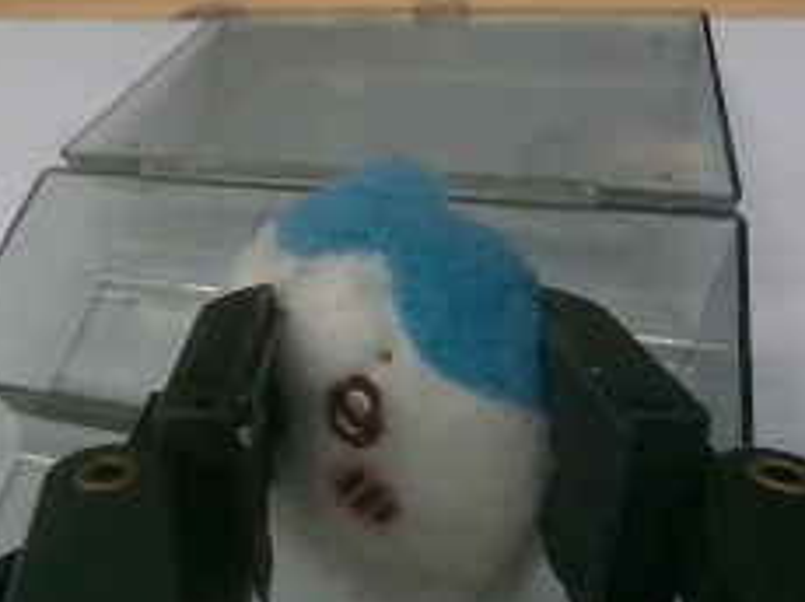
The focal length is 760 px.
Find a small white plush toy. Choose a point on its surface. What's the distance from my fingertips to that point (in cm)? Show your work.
Where the fingertips would meet: at (381, 355), depth: about 11.2 cm
Small white plush toy: at (411, 449), depth: about 9.0 cm
Ahead = object depth - fingertip depth = 9.0 - 11.2 = -2.2 cm
Right of the fingertips: about 0.2 cm
Down from the fingertips: about 1.0 cm
Total distance = sqrt(ahead^2 + right^2 + down^2) = sqrt((-2.2)^2 + 0.2^2 + 1.0^2) = 2.4 cm
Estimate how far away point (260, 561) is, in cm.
8.1
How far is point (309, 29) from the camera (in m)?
0.297
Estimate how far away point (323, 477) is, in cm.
9.5
